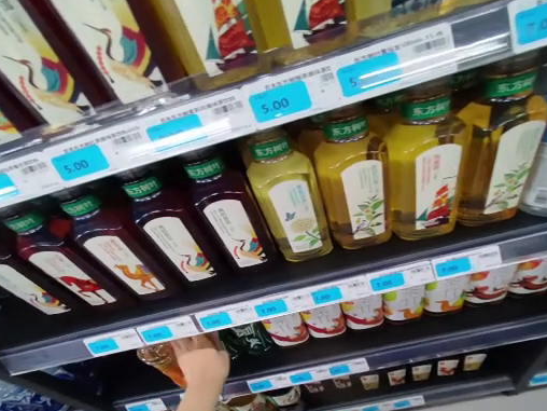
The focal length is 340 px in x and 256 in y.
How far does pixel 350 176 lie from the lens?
0.404 m

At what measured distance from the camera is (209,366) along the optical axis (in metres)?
0.428

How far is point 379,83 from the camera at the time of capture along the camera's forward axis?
0.278 m

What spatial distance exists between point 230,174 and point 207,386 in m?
0.365

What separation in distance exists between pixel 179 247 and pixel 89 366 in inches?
22.81

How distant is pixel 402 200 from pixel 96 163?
0.333 meters

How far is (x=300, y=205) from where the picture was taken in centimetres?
41.4

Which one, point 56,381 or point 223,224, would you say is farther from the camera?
point 56,381

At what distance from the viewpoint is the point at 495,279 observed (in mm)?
598

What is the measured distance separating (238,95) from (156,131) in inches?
2.65

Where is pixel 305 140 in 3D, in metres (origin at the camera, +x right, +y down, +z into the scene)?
(0.038, -0.106, 0.482)

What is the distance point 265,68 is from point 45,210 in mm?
333

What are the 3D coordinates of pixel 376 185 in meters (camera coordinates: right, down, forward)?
(0.113, -0.026, 0.415)

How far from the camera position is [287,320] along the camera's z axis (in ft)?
1.848

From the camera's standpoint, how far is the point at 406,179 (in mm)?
413

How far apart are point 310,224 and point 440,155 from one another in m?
0.161

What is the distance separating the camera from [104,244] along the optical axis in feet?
1.264

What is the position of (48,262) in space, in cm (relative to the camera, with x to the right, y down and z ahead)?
(-27.6, 8.8, 38.8)

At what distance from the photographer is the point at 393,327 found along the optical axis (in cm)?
64.3
